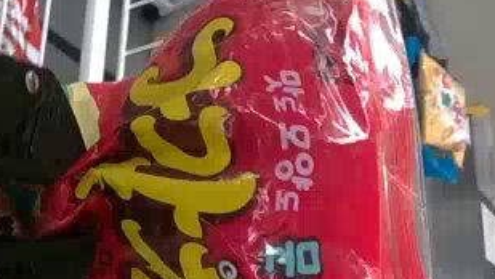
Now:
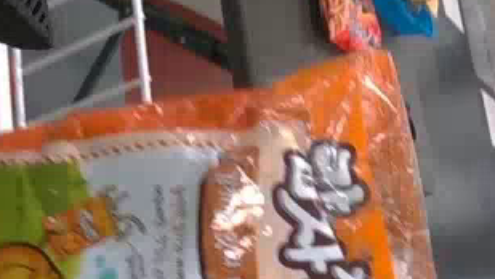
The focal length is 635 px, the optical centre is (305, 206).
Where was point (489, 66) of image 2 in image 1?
[491, 180]
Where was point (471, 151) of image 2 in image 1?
[464, 262]
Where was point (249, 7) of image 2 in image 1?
hidden
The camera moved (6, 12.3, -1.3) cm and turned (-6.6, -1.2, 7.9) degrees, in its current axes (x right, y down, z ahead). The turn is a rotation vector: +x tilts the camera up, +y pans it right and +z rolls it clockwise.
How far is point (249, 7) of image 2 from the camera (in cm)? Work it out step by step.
In image 1: hidden, so can't triangulate
Depth by eye ≈ 90.6 cm
